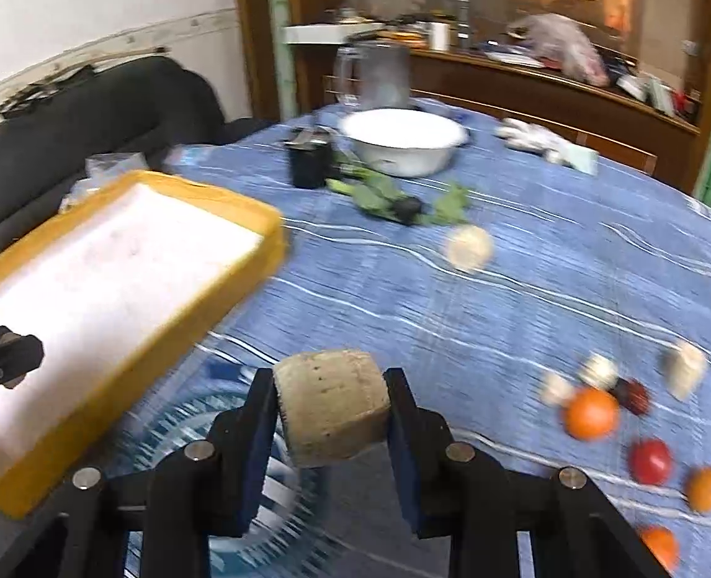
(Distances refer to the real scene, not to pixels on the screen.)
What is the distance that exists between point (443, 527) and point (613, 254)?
1.143 ft

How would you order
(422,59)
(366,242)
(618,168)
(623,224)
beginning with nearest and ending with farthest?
(366,242) → (623,224) → (618,168) → (422,59)

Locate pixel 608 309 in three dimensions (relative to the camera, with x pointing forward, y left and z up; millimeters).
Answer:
(259, -205, -17)

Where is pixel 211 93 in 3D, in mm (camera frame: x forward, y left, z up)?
(1072, 461, 644)

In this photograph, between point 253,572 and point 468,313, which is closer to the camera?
point 253,572

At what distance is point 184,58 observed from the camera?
1.084m

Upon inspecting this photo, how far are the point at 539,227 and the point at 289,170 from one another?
0.262 metres

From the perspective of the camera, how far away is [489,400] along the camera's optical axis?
208mm

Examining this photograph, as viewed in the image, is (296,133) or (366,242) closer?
(366,242)

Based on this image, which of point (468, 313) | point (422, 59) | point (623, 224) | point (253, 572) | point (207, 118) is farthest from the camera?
point (207, 118)

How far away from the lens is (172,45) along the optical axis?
3.346 ft

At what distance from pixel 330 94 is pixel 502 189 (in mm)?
809

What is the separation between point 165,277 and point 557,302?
0.310 metres

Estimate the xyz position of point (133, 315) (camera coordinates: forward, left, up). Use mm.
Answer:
(249, 164, -20)

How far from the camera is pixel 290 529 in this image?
154 millimetres

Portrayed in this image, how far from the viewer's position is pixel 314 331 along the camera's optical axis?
24.9 centimetres

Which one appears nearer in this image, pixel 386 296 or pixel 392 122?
pixel 386 296

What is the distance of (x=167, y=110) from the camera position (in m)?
0.929

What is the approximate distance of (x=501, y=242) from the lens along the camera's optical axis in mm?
319

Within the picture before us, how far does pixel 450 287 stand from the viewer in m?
0.277

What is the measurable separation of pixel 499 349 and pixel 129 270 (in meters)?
0.296

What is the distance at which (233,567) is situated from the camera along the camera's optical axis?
13.6 cm

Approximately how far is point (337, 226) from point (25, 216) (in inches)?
32.82
